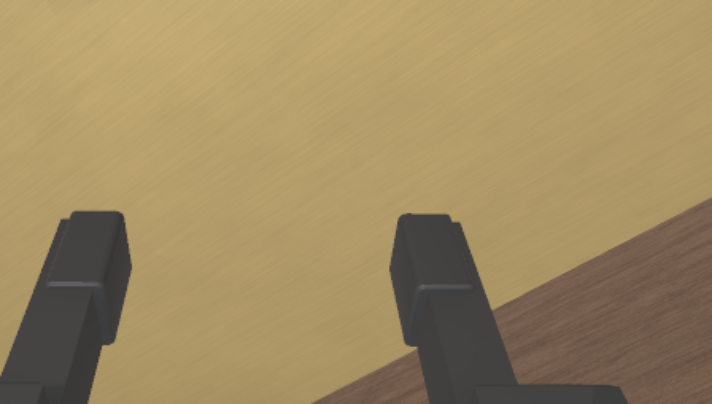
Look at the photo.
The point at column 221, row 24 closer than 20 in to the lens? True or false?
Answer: true
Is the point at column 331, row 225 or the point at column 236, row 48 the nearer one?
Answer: the point at column 236, row 48
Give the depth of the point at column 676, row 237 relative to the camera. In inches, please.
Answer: approx. 67.4 in
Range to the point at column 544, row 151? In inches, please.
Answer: approx. 14.8 in
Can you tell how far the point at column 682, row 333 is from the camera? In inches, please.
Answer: approx. 76.3 in
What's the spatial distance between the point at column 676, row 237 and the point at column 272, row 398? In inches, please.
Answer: approx. 58.8 in
